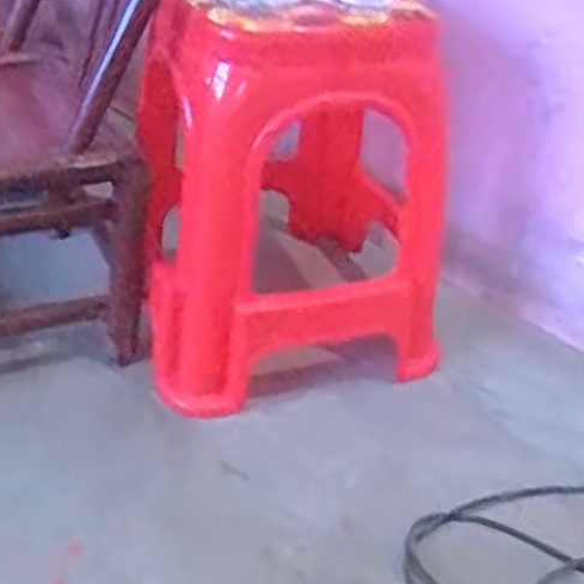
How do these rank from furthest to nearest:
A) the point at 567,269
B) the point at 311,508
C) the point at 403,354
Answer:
the point at 567,269
the point at 403,354
the point at 311,508

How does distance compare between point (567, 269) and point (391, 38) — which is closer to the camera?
point (391, 38)

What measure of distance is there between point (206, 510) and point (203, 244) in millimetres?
308

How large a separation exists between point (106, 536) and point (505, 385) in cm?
60.6

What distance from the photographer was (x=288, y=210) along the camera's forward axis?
145.5 cm

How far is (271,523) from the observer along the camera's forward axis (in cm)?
106.3

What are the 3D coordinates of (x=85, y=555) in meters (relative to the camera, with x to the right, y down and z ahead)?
(-0.221, 0.283, 1.003)

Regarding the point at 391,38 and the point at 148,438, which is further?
the point at 148,438

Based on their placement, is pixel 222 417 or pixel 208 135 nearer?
pixel 208 135

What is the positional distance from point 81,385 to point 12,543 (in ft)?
0.855

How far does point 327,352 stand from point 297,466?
195mm

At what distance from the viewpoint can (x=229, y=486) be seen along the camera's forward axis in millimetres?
1105

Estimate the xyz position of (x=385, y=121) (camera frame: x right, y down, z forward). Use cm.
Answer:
(10.7, -19.6, 110.4)

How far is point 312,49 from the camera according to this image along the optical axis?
3.697 ft

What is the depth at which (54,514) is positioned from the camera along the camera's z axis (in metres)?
1.068

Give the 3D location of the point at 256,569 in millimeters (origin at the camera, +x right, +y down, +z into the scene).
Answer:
(-38, 296, 1011)

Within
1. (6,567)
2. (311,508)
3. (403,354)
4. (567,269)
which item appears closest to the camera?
(6,567)

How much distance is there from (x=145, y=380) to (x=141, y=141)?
300mm

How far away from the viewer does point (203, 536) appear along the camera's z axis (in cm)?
104.7

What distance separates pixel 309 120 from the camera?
4.077 ft

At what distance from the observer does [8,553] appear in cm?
99.2

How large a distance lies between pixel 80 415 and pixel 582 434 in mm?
650

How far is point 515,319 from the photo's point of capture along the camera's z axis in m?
1.433
